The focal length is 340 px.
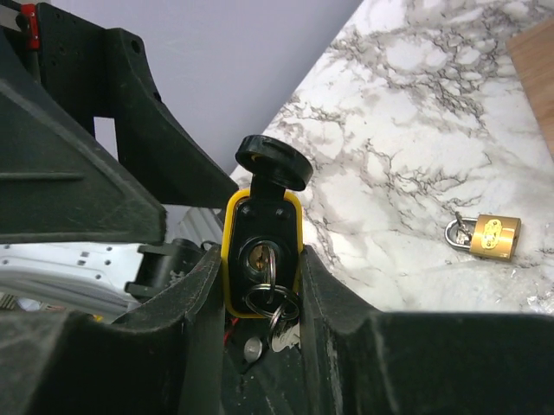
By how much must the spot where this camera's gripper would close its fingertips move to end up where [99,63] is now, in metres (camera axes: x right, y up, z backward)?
(-0.095, 0.101, -0.039)

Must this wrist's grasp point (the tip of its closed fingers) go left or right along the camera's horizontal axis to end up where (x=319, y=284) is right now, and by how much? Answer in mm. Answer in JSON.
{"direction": "right", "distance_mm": 18}

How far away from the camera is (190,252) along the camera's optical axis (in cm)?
39.7

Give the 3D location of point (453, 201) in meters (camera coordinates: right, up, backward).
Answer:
(0.169, 0.007, -0.329)

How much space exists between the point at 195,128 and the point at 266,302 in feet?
1.862

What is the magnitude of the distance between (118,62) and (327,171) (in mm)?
328

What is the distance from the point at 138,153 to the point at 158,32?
0.451 meters

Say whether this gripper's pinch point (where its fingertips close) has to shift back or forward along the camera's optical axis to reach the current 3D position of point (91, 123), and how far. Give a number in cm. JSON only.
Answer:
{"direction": "forward", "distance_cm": 3.8}

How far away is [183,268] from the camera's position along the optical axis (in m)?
0.389

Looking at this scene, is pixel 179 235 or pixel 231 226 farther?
pixel 179 235

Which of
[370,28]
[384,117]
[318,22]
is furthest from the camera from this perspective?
[318,22]

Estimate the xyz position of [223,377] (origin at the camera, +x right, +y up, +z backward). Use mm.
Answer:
(-71, -215, -432)

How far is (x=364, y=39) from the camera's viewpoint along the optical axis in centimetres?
55.3

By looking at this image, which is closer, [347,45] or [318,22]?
[347,45]

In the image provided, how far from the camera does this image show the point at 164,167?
192mm

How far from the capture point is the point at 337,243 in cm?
40.7

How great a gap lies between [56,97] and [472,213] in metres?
0.328

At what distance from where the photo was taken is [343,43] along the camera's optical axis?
0.594 meters

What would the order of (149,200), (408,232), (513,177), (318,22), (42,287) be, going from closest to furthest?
(149,200) < (513,177) < (408,232) < (42,287) < (318,22)

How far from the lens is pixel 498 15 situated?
39.1cm

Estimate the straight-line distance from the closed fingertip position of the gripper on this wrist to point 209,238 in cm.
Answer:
48.2

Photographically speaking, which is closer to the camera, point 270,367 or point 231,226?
point 231,226

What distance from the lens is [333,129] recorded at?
50.7cm

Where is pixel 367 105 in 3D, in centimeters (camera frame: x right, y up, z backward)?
(12.4, 14.6, -47.7)

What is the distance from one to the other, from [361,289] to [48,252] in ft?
1.170

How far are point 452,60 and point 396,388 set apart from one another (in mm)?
461

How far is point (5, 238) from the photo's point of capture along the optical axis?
0.122m
